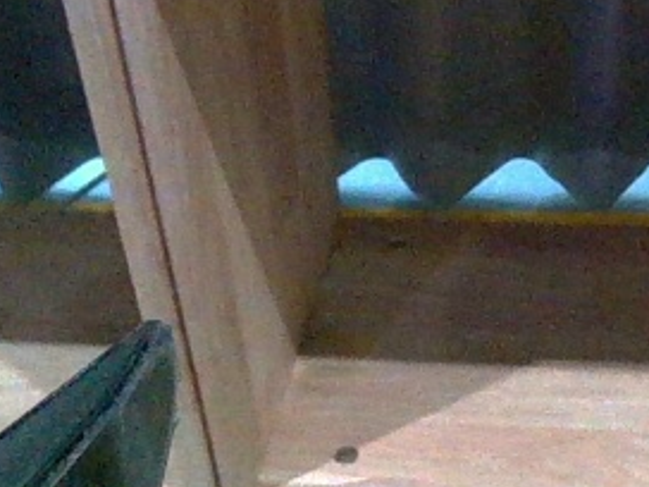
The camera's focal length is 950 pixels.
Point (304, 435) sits 659 mm from the camera.
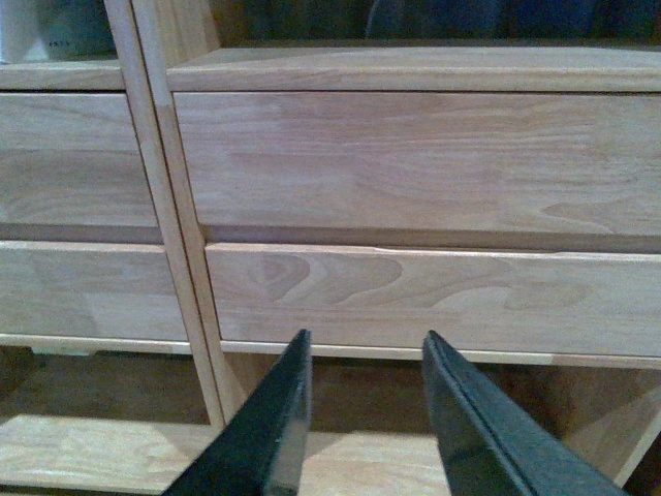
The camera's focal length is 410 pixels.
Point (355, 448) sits 704 mm from the camera.
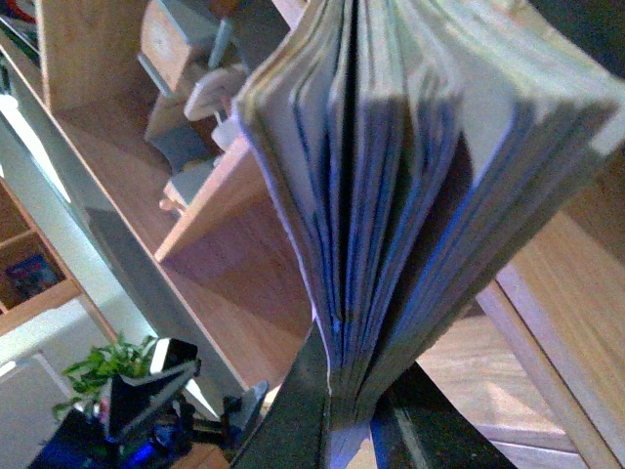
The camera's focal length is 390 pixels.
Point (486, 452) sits 59 mm from the camera.
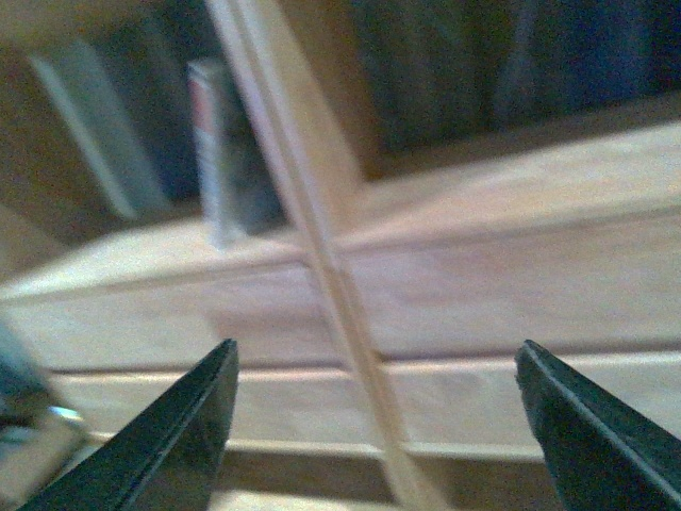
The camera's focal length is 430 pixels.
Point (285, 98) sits 366 mm from the camera.
